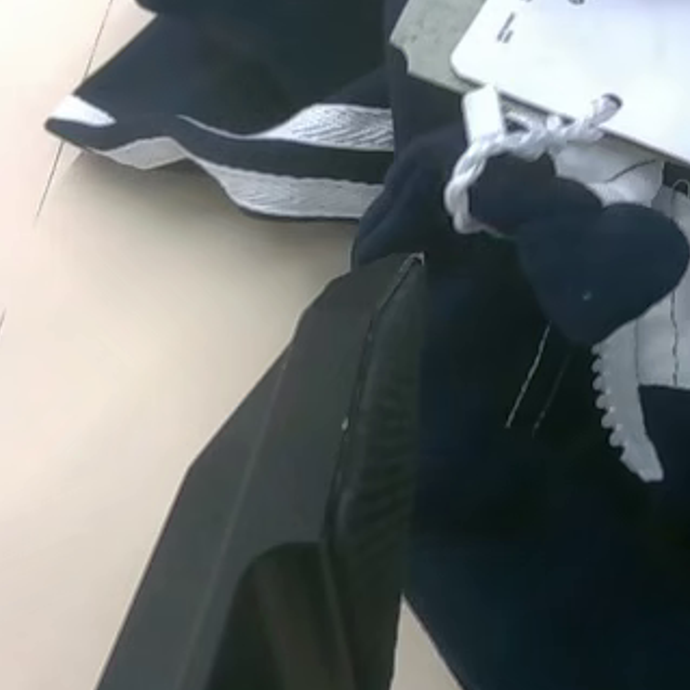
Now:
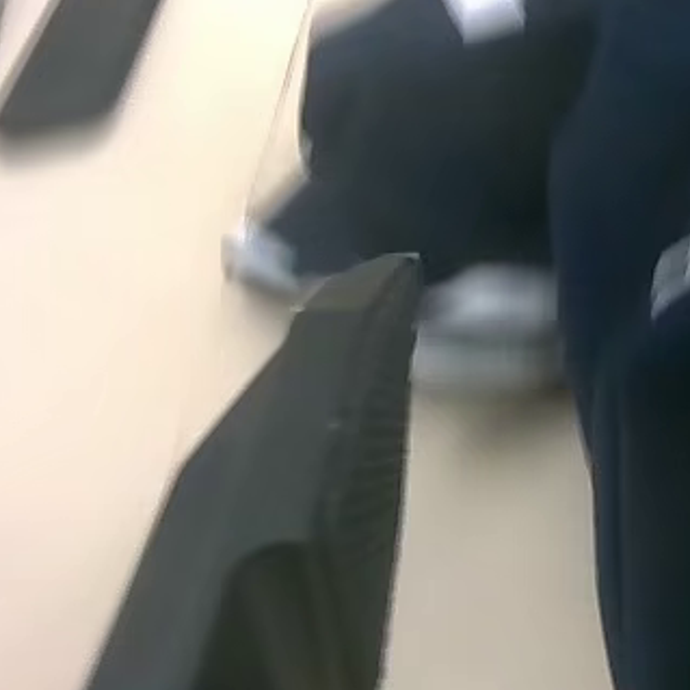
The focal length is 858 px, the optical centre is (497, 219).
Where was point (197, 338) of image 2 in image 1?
[23, 212]
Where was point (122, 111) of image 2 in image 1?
out of view
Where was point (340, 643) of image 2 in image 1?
on the gripper
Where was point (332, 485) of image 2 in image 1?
on the gripper
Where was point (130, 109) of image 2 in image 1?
out of view
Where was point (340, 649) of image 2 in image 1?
on the gripper
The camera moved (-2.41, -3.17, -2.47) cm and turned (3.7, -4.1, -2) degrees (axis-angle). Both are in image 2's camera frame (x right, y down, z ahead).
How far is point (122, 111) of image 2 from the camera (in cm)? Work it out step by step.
In image 1: out of view, so can't triangulate
Depth by eye ~ 40.6 cm
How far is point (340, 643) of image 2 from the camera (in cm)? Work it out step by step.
In image 1: it moves with the camera, so can't triangulate
Depth by eye ~ 6.3 cm
